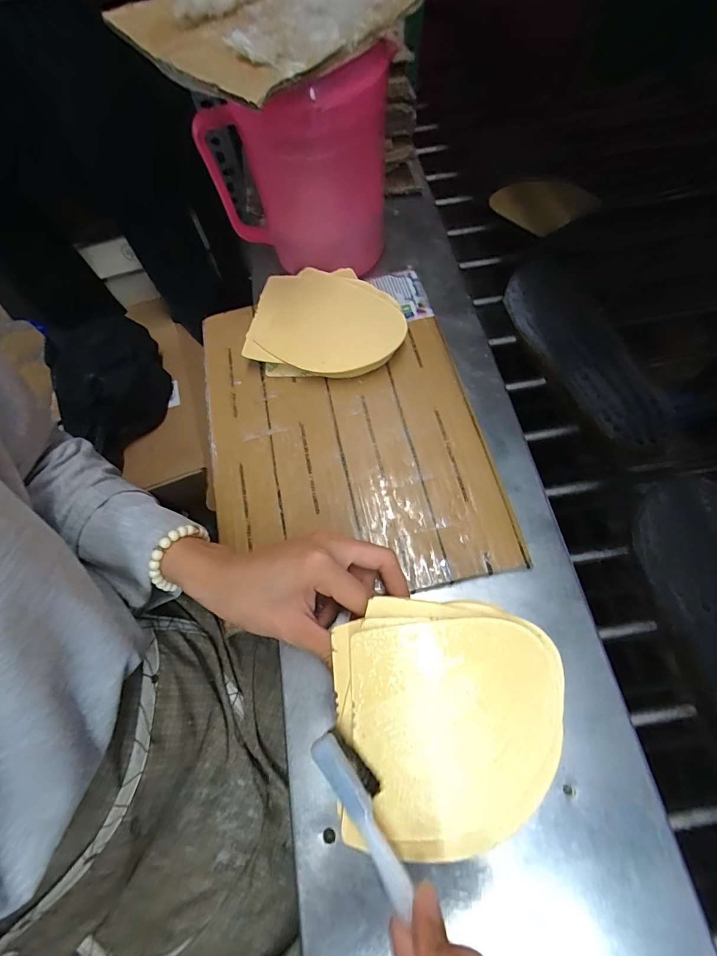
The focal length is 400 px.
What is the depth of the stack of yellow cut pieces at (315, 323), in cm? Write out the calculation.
Endpoints: (251, 320), (407, 327)
Real size ~ 15.6 cm
Apparent size = sqrt((407 - 251)**2 + (327 - 320)**2) = 156 px
Depth = focal length * real size / apparent size = 400 * 15.6 / 156 = 40.0 cm
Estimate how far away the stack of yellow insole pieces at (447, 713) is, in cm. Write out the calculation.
Endpoints: (447, 602), (447, 863)
Real size ~ 14.3 cm
Apparent size = 863 - 602 = 261 px
Depth = focal length * real size / apparent size = 400 * 14.3 / 261 = 21.9 cm
